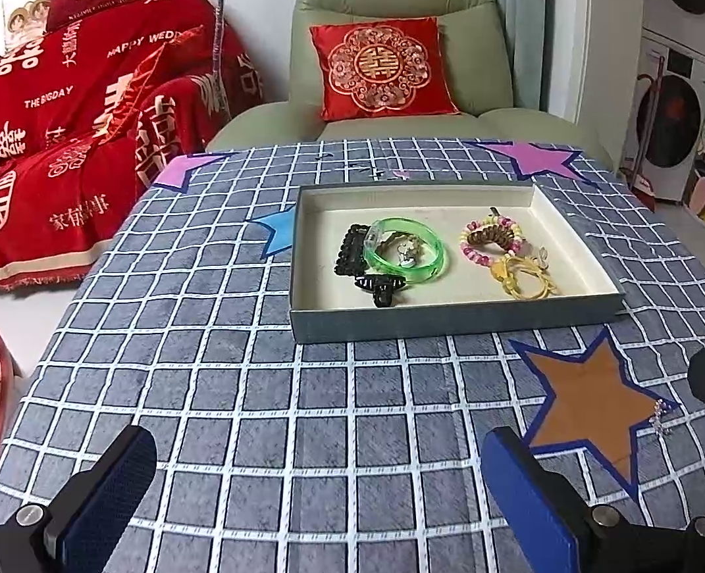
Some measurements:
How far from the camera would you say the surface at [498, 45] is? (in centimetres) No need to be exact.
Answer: ~120 centimetres
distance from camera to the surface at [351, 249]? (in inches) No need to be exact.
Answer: ~15 inches
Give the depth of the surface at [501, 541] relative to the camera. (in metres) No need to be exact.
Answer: ~0.19 metres
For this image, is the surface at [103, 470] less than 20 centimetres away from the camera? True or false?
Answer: true
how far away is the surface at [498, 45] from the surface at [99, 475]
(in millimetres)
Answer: ~1566 millimetres
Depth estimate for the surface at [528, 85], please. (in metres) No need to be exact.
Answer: ~1.27 metres
